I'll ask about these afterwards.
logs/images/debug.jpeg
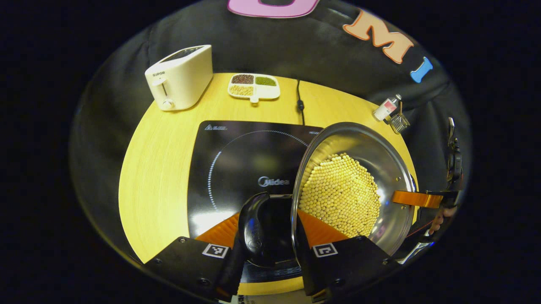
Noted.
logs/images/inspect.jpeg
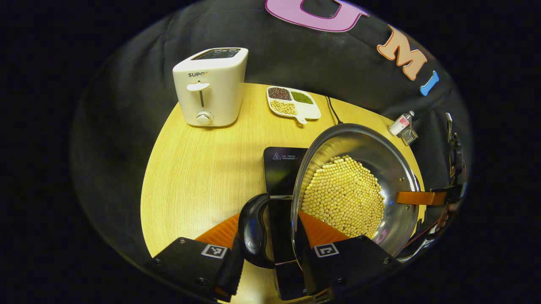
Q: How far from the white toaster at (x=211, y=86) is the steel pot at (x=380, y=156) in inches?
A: 12.7
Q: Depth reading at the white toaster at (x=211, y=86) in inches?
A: 6.8
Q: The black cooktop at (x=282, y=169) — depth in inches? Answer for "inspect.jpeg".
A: 7.9
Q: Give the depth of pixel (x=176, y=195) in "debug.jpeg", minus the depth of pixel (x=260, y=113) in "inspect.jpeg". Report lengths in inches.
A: -4.9
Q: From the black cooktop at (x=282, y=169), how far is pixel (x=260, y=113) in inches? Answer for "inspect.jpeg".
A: 7.4
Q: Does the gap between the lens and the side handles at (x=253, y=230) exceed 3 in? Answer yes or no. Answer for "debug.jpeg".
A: yes
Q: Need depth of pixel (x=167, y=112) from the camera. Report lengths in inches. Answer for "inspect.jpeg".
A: 12.4
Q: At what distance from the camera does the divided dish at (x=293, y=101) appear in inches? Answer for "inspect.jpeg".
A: 14.1
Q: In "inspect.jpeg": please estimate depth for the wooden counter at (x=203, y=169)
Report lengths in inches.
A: 8.5
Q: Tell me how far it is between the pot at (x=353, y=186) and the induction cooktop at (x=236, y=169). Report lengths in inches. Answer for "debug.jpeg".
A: 7.7
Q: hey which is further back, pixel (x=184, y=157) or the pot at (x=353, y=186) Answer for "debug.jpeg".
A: pixel (x=184, y=157)
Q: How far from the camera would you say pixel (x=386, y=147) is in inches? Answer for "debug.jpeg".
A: 7.1
